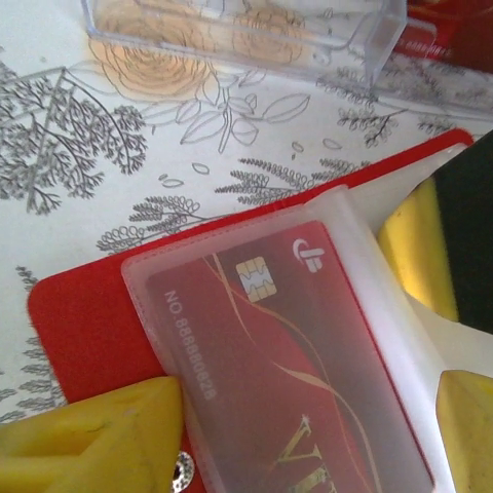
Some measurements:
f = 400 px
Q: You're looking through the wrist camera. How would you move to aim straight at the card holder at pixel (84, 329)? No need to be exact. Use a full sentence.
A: To center the card holder at pixel (84, 329) on the tool axis, the gripper moves 2 in to the left and 0 in up.
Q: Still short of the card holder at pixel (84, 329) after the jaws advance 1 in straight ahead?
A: no
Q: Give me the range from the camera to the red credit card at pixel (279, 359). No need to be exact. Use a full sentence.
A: Looking through the camera, the red credit card at pixel (279, 359) is about 4 in away.
